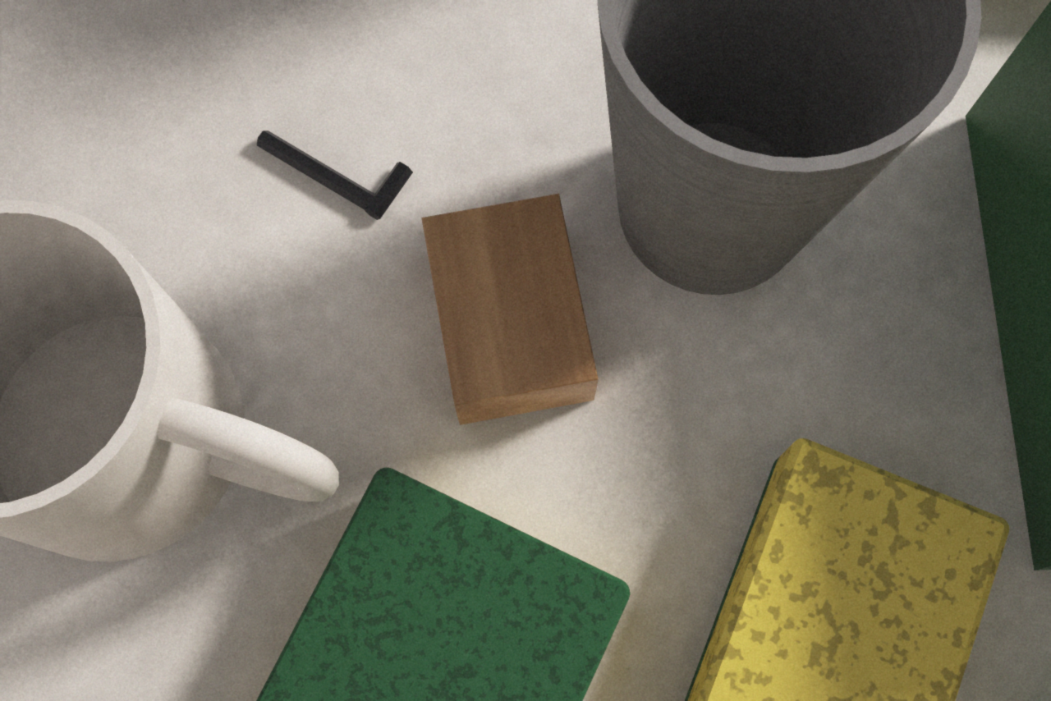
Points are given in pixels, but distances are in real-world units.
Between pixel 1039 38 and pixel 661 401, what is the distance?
135 mm

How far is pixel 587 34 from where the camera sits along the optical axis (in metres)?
0.38

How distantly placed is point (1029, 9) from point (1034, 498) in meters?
0.15

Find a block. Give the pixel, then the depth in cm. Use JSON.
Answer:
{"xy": [510, 309], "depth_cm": 32.9}

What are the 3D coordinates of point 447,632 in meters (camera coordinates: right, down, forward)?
(-0.019, 0.069, 0.302)

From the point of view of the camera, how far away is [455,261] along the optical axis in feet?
1.09

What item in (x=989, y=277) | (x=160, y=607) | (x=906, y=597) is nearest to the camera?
(x=906, y=597)

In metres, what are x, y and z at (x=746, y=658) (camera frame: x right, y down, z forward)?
(0.053, 0.074, 0.299)

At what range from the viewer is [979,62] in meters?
0.37

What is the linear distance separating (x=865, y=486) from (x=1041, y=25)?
0.409 feet

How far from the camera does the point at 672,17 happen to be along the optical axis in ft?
1.02

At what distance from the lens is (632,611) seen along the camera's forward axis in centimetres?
33.1

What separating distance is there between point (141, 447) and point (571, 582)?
0.352 feet

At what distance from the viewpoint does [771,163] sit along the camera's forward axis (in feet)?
0.80

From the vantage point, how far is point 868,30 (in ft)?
0.97

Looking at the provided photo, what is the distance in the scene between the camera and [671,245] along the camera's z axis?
0.32m

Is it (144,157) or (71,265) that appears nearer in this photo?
(71,265)

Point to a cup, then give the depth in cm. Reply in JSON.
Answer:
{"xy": [766, 107], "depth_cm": 35.0}

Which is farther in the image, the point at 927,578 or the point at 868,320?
the point at 868,320
